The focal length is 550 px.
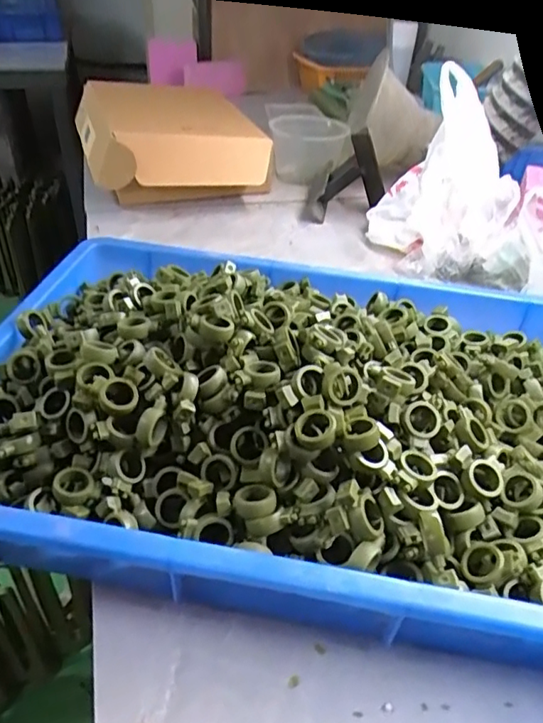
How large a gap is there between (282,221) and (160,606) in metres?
0.62

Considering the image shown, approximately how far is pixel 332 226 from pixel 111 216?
0.34 m

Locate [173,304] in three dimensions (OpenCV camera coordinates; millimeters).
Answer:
(-79, -46, 442)

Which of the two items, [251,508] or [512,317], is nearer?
[251,508]

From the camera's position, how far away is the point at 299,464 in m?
0.36

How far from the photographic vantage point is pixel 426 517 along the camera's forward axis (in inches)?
13.15

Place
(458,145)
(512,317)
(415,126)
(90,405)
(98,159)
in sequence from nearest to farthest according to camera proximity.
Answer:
(90,405), (512,317), (458,145), (98,159), (415,126)

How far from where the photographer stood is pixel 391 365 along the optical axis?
16.47 inches

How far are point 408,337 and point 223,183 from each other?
0.49 meters

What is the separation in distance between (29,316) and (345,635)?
1.204 feet

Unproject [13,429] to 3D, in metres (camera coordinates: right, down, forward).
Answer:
(-0.186, 0.049, 0.397)

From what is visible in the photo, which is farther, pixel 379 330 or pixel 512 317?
pixel 512 317

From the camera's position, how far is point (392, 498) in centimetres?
34.7

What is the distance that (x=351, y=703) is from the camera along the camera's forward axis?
0.33 metres

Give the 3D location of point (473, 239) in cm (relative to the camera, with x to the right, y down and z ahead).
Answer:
(26.3, -15.9, 71.6)

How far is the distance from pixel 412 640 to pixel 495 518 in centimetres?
9.5

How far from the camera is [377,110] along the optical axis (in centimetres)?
85.4

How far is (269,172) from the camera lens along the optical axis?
90.8cm

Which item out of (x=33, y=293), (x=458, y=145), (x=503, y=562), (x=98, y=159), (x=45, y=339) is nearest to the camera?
(x=503, y=562)

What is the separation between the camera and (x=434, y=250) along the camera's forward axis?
28.17 inches

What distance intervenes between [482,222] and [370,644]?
1.791 feet

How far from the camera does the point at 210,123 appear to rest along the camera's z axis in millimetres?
924

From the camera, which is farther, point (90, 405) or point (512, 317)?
point (512, 317)
